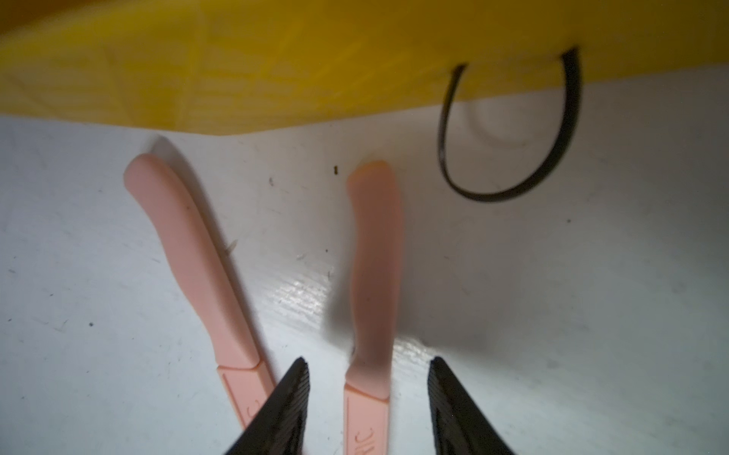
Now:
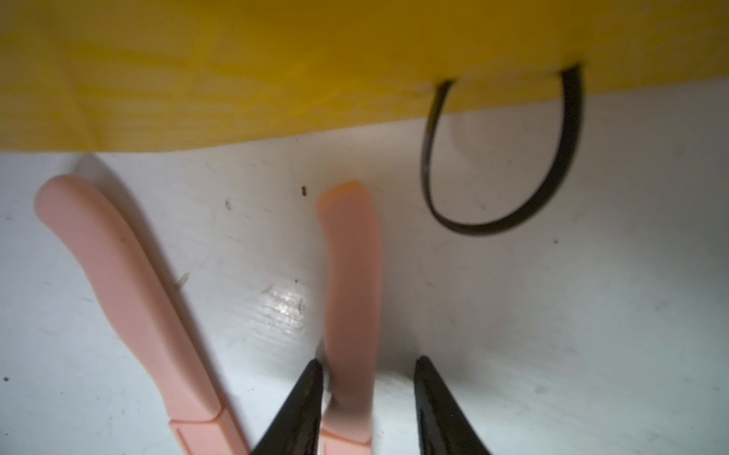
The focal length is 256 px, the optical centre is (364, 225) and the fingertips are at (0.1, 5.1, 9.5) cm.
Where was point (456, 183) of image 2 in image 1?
[471, 162]
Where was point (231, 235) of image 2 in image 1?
[273, 208]
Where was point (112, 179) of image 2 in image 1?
[179, 159]
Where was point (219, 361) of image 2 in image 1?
[259, 319]
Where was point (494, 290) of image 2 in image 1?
[506, 264]
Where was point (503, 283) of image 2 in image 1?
[516, 257]
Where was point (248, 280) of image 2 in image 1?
[286, 248]
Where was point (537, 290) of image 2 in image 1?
[549, 266]
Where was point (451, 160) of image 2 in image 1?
[467, 142]
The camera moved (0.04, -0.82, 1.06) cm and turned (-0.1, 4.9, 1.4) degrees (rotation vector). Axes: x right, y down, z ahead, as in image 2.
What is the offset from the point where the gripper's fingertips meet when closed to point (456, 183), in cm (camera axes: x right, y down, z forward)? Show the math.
Same point in image 1: (471, 162)
Lens distortion: small, but non-square pixels can throw off triangulation
Depth by eye ≈ 7.9 cm
Right of the camera = (x - centre x) × depth / focal length = (456 - 364) × 7.9 / 256 = 2.8 cm
Down from the camera = (y - centre y) × depth / focal length = (183 - 225) × 7.9 / 256 = -1.3 cm
From the fingertips = (right, down, depth) - fingertips = (2.8, -1.3, 7.9) - (0.1, 5.1, 9.5) = (2.7, -6.4, -1.6) cm
Between the fingers? no
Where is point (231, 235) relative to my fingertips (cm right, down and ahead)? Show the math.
Same point in image 1: (273, 208)
Lens distortion: small
Without the rotation = (273, 208) rotated by (0.1, -4.9, -1.4) degrees = (247, 210)
Disparity in y = 210 - 235 = -25 px
Pixels from centre = 210 - 225 = -15 px
Depth = (focal length × move down - pixels from centre × move ahead) / disparity = (256 × (-0.82) - (-15) × 1.06) / (-25) = (-209.92 - (-15.9)) / (-25) = -194.02 / (-25) = 7.8 cm
Right of the camera = (x - centre x) × depth / focal length = (231 - 364) × 7.8 / 256 = -4.1 cm
Down from the camera = (y - centre y) × depth / focal length = (235 - 225) × 7.8 / 256 = 0.3 cm
From the fingertips = (right, down, depth) - fingertips = (-4.1, 0.3, 7.8) - (0.1, 5.1, 9.5) = (-4.2, -4.8, -1.7) cm
Between the fingers? no
